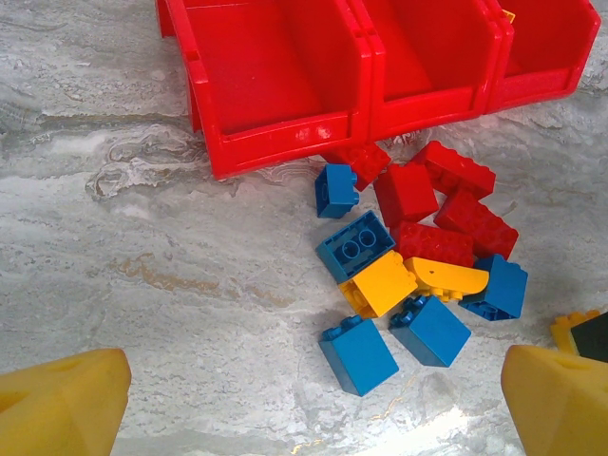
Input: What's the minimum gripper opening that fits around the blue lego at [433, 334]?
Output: 1.9 in
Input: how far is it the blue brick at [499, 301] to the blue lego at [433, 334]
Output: 2.4 in
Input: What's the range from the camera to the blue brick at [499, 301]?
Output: 10.7 in
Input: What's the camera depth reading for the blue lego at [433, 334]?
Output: 9.9 in
